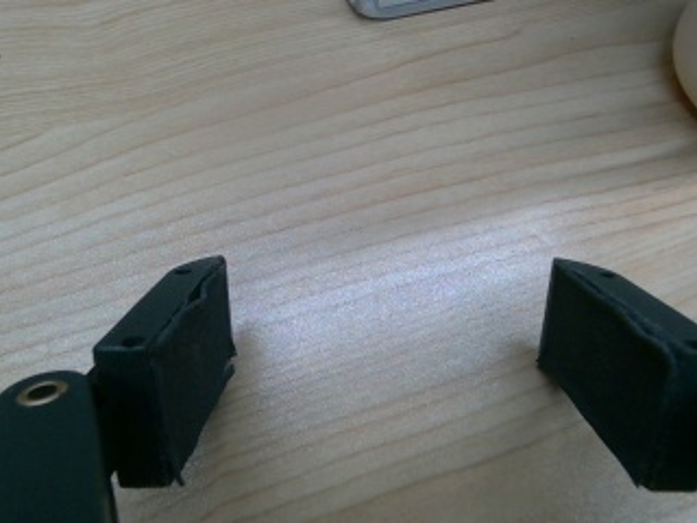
depth of point (x=671, y=79)
Answer in cm. Answer: I'd estimate 15.2 centimeters.
How far into the scene is point (x=177, y=443), counting from the camera in cm? Answer: The depth is 6.7 centimeters.
Which one's further back, point (x=549, y=299) or point (x=608, y=107)? Answer: Point (x=608, y=107) is the more distant one.
Tell me the distance from the viewpoint to point (x=521, y=456). Answer in cm. Answer: About 9.6 centimeters.
What's the range from the camera to point (x=626, y=103) in cm? Answer: 14.6 centimeters from the camera.
What distance is point (x=606, y=157) from the camera at in cm? Answer: I'd estimate 13.5 centimeters.
